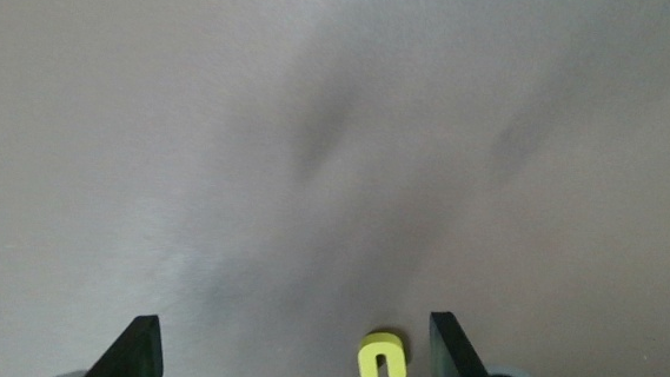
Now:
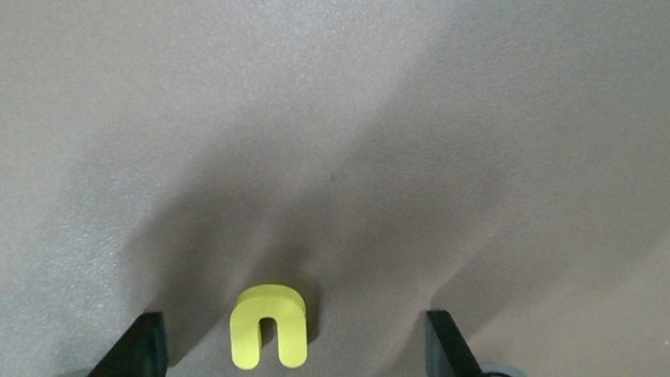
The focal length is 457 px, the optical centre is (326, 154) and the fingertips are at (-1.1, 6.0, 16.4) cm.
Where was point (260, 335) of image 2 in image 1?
[376, 364]
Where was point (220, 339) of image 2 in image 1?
[352, 366]
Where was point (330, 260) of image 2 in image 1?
[414, 316]
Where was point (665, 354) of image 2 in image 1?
[645, 364]
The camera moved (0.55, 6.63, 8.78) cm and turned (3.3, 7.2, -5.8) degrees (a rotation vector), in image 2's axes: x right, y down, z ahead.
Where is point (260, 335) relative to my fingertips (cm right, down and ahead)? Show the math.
Same point in image 1: (376, 364)
Lens distortion: small
With the camera's turn undone = (376, 364) rotated by (-3.3, -7.2, 5.8) degrees = (296, 397)
Disparity in y = 397 − 335 = 62 px
Pixels from centre = 397 − 154 = 243 px
Depth = (focal length × move down − pixels from centre × move ahead) / disparity = (457 × 6.63 − 243 × 8.78) / 62 = (3029.91 − 2133.54) / 62 = 896.37 / 62 = 14.5 cm
Right of the camera = (x − centre x) × depth / focal length = (260 − 326) × 14.5 / 457 = -2.1 cm
Down from the camera = (y − centre y) × depth / focal length = (335 − 154) × 14.5 / 457 = 5.7 cm
Offset = (right, down, depth) − fingertips = (-2.1, 5.7, 14.5) − (-1.1, 6.0, 16.4) = (-1.0, -0.3, -1.9) cm
Would the fingertips close on that exact spot? yes
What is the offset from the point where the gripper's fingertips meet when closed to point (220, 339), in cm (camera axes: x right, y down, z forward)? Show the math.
Same point in image 1: (352, 366)
Lens distortion: small
With the camera's turn undone = (352, 366) rotated by (-3.3, -7.2, 5.8) degrees = (271, 398)
Disparity in y = 398 − 339 = 59 px
Pixels from centre = 398 − 154 = 244 px
Depth = (focal length × move down − pixels from centre × move ahead) / disparity = (457 × 6.63 − 244 × 8.78) / 59 = (3029.91 − 2142.32) / 59 = 887.59 / 59 = 15.0 cm
Right of the camera = (x − centre x) × depth / focal length = (220 − 326) × 15.0 / 457 = -3.5 cm
Down from the camera = (y − centre y) × depth / focal length = (339 − 154) × 15.0 / 457 = 6.1 cm
Offset = (right, down, depth) − fingertips = (-3.5, 6.1, 15.0) − (-1.1, 6.0, 16.4) = (-2.4, 0.1, -1.4) cm
Would the fingertips close on that exact spot? maybe
